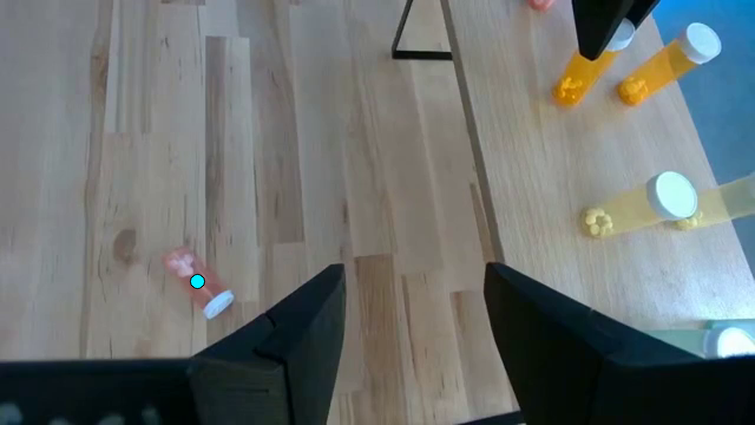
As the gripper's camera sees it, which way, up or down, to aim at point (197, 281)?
Down.

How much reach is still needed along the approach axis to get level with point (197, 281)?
192 mm.

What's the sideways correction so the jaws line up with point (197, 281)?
Left by 173 mm.

